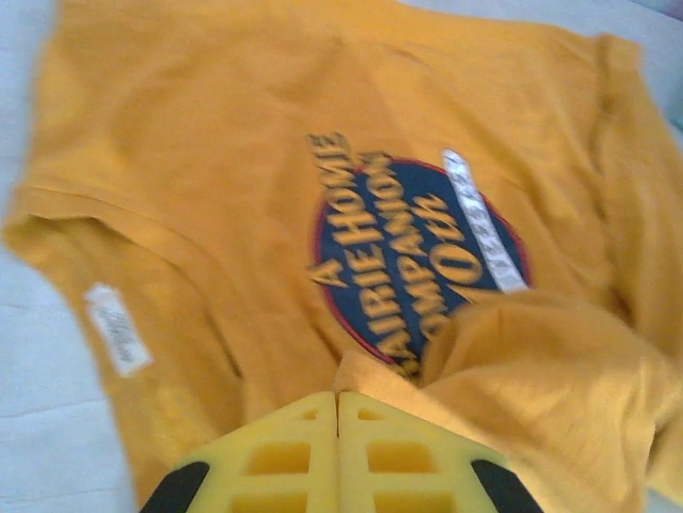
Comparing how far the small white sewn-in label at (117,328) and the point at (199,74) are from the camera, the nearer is the small white sewn-in label at (117,328).
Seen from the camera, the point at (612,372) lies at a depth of seventeen centimetres.
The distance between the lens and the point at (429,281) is twenty-eight centimetres.
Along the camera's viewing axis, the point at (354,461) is six centimetres out.
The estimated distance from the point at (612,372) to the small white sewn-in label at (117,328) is twenty-three centimetres.
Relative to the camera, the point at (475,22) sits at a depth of forty-two centimetres.
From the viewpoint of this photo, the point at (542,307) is twenty centimetres away.
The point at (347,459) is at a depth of six centimetres.
